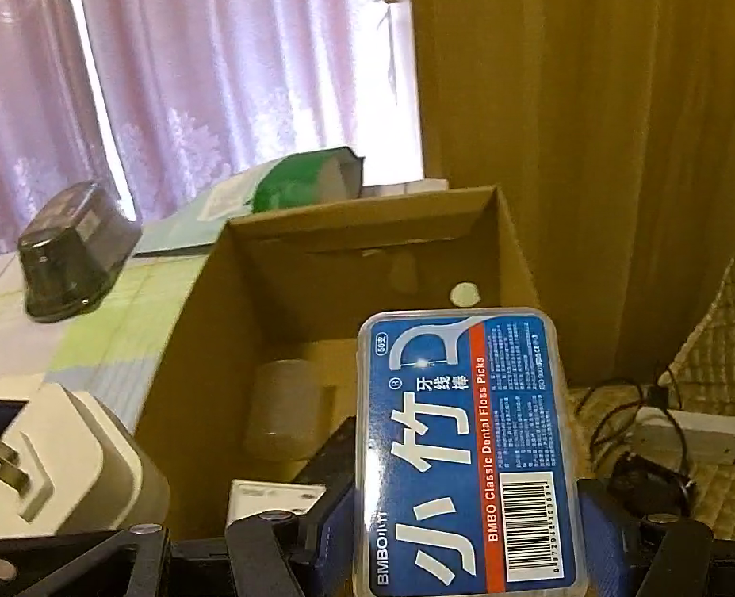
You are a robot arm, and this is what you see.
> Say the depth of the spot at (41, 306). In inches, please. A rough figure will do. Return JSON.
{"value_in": 24}
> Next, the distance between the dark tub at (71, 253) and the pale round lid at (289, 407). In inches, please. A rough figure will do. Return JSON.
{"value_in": 14}
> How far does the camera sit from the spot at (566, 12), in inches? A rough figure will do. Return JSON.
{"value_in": 24}
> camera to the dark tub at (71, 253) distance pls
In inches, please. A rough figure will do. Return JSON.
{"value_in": 24}
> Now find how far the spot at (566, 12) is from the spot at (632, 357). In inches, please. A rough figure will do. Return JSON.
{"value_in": 23}
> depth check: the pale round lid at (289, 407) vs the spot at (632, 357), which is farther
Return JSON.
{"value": "spot at (632, 357)"}
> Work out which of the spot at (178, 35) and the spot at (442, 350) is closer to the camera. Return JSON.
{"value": "spot at (442, 350)"}
